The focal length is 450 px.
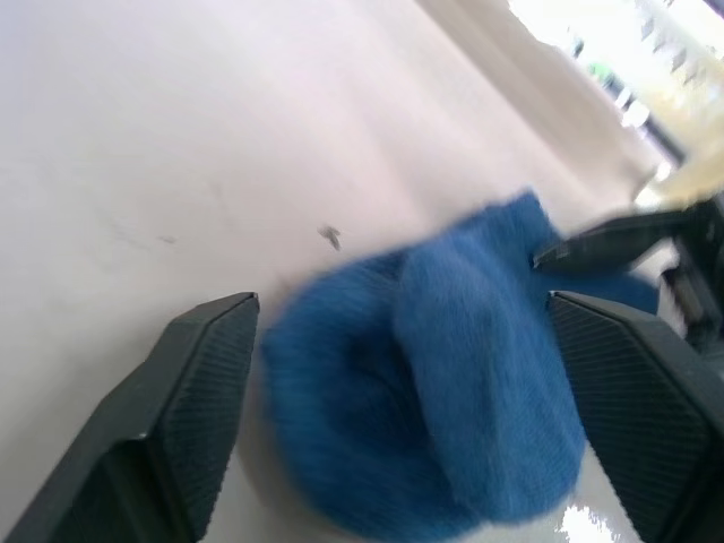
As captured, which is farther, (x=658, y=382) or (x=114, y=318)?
(x=114, y=318)

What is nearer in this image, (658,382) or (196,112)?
(658,382)

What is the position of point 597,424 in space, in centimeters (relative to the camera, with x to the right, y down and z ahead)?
(4.3, 2.8, 8.1)

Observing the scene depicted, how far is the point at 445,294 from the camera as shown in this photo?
0.112 meters

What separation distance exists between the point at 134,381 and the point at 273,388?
0.115ft

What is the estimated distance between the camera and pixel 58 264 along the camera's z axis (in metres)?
0.095

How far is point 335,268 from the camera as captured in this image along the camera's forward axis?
0.432ft

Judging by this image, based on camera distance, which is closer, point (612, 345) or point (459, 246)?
point (612, 345)

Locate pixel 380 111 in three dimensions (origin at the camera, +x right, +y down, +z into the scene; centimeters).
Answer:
(0.8, -7.2, 20.0)

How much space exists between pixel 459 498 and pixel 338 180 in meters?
0.107

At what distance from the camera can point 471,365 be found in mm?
101

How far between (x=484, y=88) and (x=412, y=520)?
270 millimetres

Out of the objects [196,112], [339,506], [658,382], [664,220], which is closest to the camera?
[658,382]

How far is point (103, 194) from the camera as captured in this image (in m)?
0.110

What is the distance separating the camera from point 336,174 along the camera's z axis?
0.160m

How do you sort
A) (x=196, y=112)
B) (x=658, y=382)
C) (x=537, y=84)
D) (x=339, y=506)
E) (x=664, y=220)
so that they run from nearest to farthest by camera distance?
1. (x=658, y=382)
2. (x=339, y=506)
3. (x=196, y=112)
4. (x=664, y=220)
5. (x=537, y=84)

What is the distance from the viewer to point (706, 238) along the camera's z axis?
17.8 cm

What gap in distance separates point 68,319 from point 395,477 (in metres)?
0.074

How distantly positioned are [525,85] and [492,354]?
0.298 meters

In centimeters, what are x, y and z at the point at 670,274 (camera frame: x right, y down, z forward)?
(13.2, 0.1, 18.9)

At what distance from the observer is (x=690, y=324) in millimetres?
178

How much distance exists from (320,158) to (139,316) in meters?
0.088

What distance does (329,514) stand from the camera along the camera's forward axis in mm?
90
